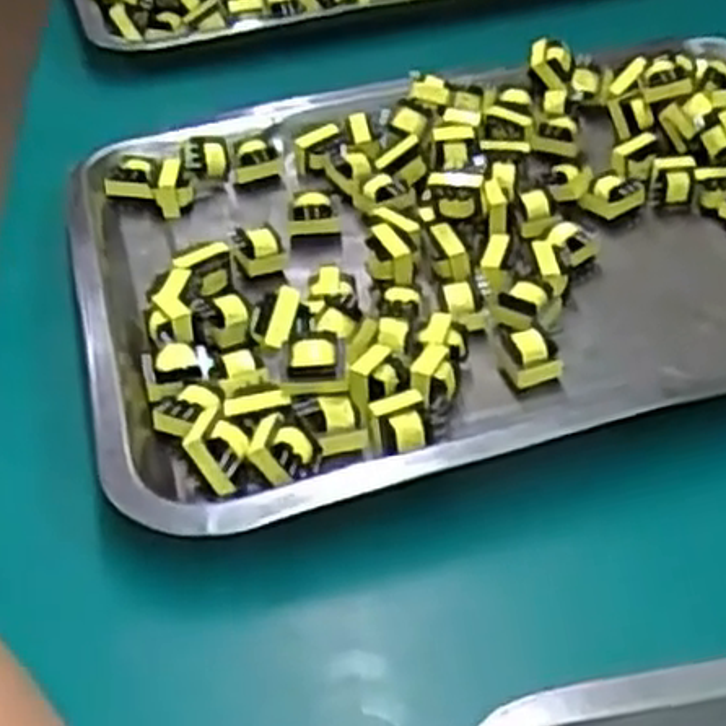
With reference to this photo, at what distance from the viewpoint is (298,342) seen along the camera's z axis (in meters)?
0.410

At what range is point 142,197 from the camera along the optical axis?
0.557 meters

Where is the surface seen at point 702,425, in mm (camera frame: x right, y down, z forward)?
(120, 22, 394)

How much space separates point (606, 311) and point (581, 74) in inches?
6.84

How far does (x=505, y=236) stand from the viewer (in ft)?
1.623

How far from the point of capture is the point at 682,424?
0.393 m

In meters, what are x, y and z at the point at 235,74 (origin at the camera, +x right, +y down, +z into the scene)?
(-0.079, -0.180, 0.697)

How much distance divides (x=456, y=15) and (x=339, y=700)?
497 millimetres

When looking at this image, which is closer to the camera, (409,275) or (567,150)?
(409,275)

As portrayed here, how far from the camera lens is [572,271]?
49.2 centimetres

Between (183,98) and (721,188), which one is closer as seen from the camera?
(721,188)

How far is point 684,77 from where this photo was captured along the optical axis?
56.0cm

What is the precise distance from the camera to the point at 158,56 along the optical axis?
0.675m

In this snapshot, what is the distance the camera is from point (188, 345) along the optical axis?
0.442m

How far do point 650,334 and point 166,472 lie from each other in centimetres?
20.4

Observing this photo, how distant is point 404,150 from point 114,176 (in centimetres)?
14.3

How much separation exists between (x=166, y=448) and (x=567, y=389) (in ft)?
0.509

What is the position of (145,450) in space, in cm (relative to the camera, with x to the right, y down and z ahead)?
(-7.9, 3.1, 42.0)

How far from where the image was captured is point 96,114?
705 millimetres

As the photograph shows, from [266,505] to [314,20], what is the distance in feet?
1.342

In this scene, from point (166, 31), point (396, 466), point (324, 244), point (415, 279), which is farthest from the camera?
point (166, 31)

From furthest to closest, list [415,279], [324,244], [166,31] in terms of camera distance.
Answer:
[166,31] > [324,244] > [415,279]

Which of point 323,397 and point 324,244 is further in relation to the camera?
point 324,244
